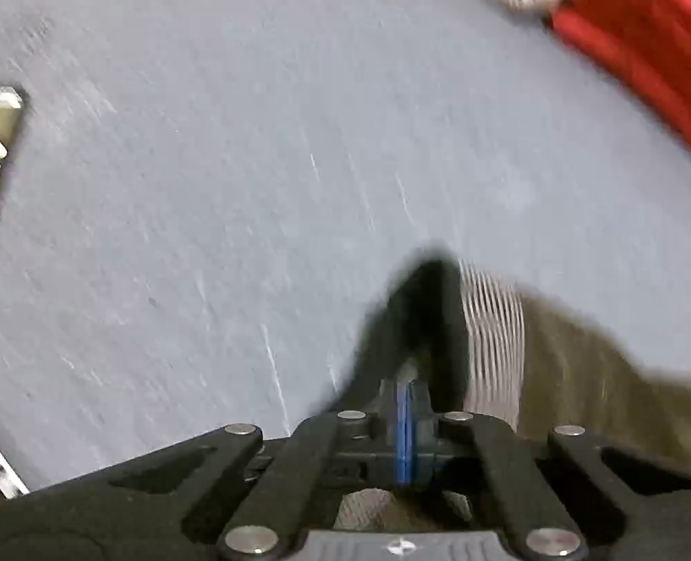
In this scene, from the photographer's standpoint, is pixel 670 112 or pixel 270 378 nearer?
pixel 270 378

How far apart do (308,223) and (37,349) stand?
18.6cm

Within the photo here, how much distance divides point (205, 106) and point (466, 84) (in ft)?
1.037

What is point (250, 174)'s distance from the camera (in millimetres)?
339

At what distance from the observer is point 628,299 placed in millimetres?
413

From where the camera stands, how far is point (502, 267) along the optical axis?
37.5 centimetres

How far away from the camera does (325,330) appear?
28.9 centimetres

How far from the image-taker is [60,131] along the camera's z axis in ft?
0.983

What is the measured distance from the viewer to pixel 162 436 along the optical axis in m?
0.222

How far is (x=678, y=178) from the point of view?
648 millimetres

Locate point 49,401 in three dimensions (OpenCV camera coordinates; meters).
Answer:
(-0.143, 0.058, 0.209)

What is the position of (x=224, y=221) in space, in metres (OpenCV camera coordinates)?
(-0.075, -0.036, 0.308)

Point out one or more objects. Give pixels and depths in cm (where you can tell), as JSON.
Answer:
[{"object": "grey striped waistband", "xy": [492, 337]}, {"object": "red rolled blanket", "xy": [687, 61], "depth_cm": 66.6}, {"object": "cloth", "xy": [660, 413]}]

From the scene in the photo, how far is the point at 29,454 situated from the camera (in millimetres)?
191

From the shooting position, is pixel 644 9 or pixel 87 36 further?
pixel 644 9

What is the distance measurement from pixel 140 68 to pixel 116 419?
0.281 m

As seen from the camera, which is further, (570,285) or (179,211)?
(570,285)

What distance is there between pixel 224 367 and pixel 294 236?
102mm
